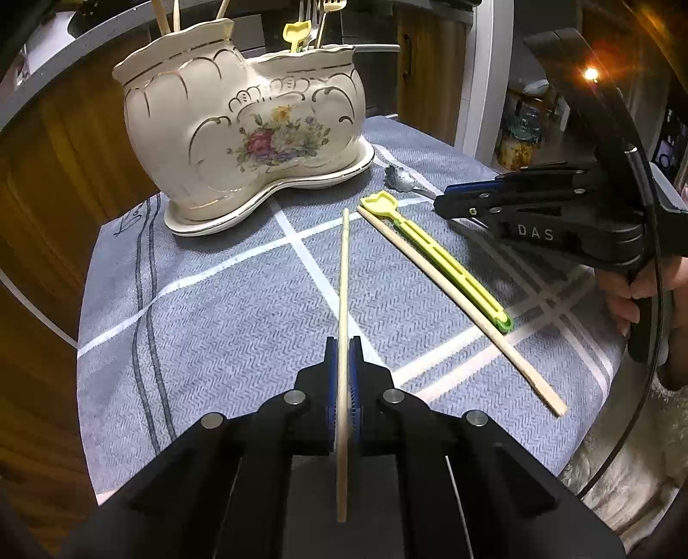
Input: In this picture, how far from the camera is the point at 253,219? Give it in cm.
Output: Looking through the camera, the point at 253,219 is about 19.9 centimeters away.
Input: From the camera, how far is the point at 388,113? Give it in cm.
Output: The point at 388,113 sits 65.3 centimeters from the camera.
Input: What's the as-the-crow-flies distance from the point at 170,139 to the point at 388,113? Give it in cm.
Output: distance from the point at 170,139 to the point at 388,113 is roughly 72.2 centimeters
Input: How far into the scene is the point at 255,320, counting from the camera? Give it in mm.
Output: The point at 255,320 lies at roughly 143 millimeters from the camera.
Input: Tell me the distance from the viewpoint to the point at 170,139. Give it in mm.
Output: The distance between the lens and the point at 170,139 is 110 millimeters.
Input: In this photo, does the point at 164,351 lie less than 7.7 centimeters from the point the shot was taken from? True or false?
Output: False
